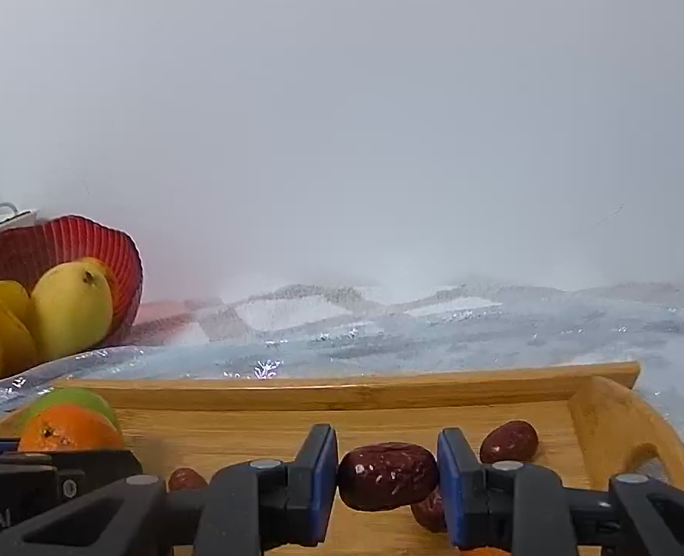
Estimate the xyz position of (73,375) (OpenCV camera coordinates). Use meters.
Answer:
(-0.206, 0.072, 0.397)

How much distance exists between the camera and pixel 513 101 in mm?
541

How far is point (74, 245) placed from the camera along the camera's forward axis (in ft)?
1.80

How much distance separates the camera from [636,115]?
0.52 metres

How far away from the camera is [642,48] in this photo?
49.1 cm

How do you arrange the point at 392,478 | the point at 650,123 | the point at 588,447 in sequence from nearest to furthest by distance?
the point at 392,478, the point at 588,447, the point at 650,123

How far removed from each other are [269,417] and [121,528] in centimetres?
26.1

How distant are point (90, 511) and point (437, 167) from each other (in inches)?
21.29

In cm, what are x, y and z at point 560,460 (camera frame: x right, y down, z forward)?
(10.4, 8.8, 25.0)

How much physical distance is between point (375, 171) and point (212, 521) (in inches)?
21.27

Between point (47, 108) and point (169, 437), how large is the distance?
532 millimetres

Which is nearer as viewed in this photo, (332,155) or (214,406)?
(214,406)

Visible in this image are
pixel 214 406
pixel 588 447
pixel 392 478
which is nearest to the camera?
pixel 392 478

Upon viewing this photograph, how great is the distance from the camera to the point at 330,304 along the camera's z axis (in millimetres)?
573

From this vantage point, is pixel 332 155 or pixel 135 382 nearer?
pixel 135 382

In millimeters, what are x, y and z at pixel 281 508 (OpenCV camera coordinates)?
(-11, 41, 95)

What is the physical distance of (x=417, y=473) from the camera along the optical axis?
0.422 ft

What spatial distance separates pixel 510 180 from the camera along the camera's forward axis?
56.7 centimetres

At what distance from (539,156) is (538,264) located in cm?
11.6

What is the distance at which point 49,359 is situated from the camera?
1.352 feet

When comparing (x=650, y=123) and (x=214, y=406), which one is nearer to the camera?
(x=214, y=406)

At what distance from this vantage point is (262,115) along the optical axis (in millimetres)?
597

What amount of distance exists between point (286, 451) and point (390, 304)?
0.29 m
